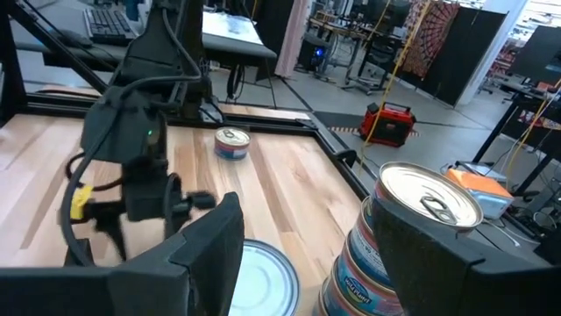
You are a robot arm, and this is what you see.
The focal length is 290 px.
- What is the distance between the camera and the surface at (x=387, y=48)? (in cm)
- Maybe 478.5cm.
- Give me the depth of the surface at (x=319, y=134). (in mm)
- I'd say 866mm.
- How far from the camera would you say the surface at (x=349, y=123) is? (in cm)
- About 350.1cm.
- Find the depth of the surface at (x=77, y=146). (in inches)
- It's about 22.1in away.
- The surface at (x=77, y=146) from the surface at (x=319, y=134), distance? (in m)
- It's about 0.605m.
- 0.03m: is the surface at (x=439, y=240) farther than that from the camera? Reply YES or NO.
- YES.
